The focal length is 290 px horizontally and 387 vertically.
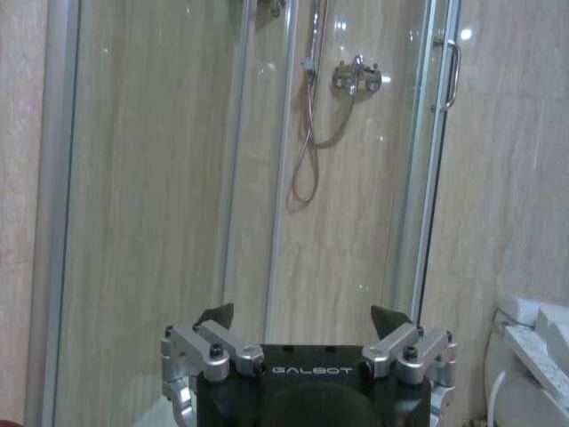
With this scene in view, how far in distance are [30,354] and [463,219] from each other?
1.405 m

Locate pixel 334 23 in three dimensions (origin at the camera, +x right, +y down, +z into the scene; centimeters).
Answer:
(19.7, -62.1, 126.5)

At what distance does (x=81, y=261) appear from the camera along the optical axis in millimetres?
623

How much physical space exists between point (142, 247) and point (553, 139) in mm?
1491

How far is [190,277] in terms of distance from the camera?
1.024 m

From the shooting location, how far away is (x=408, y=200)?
45.92 inches

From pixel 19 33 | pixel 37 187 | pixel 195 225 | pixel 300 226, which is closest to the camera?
pixel 19 33

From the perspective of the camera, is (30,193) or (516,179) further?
(516,179)

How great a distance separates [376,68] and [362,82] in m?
0.083

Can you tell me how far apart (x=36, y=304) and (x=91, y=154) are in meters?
0.254

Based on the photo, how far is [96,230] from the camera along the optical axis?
0.647 meters

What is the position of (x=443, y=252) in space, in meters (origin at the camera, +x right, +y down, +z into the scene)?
(0.644, 0.123, 1.209)

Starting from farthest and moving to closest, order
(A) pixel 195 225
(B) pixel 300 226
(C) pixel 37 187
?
1. (B) pixel 300 226
2. (A) pixel 195 225
3. (C) pixel 37 187

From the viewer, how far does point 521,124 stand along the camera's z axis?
1159mm

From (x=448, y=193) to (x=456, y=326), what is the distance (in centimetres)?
41.1

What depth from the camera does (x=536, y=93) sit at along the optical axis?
114.7 centimetres

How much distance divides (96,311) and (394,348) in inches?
28.61

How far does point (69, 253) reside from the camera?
23.77 inches

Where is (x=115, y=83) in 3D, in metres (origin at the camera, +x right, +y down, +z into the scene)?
(-0.406, -0.226, 0.669)

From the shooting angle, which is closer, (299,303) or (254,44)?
(254,44)

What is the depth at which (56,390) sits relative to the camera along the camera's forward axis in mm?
601

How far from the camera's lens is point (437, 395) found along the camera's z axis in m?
0.146

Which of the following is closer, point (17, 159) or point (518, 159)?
point (17, 159)
